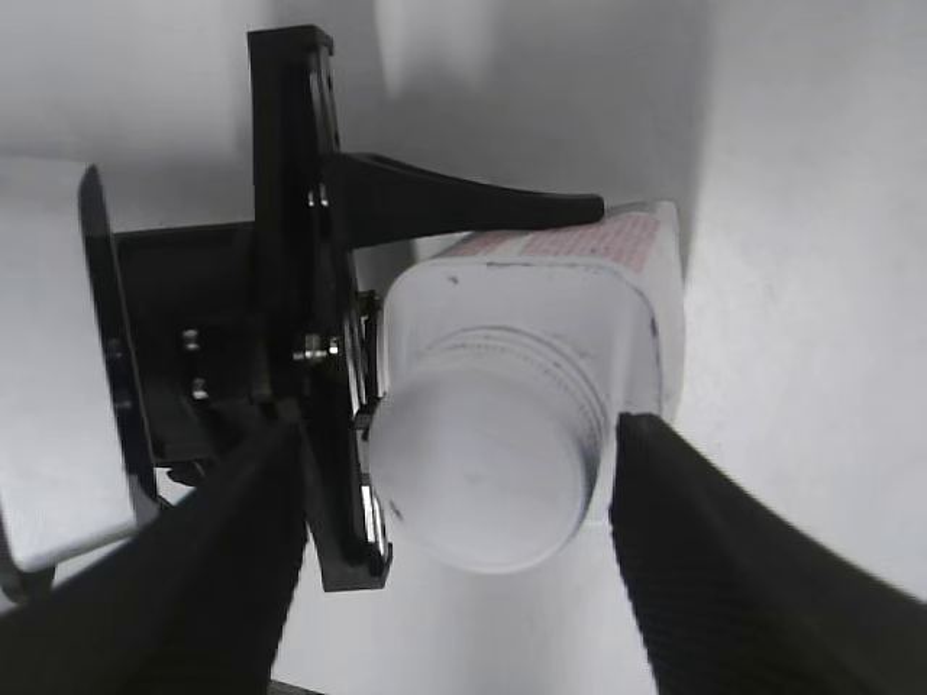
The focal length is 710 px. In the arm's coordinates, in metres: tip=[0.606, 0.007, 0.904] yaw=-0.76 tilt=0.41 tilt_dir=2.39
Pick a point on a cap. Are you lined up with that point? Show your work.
Cap: at (485, 472)
Going straight down, the gripper lands at: (460, 468)
Gap right in the picture ~ 0.004 m
Gap up in the picture ~ 0.000 m
Picture right, in the arm's axes = (cos(yaw), sin(yaw)) = (cos(-0.76), sin(-0.76)) = (0.725, -0.689)
Picture up, in the arm's axes = (-sin(yaw), cos(yaw)) = (0.689, 0.725)
Move = gap right * picture right + gap up * picture up = 0.004 * (0.725, -0.689) + 0.000 * (0.689, 0.725) = (0.003, -0.003) m
New position = tip + move = (0.606, 0.007) + (0.003, -0.003) = (0.609, 0.004) m
Distance to move = sqrt(0.003**2 + (-0.003)**2) = 0.004 m
Lined up (within 0.02 m)? 0.004 < 0.02, so yes
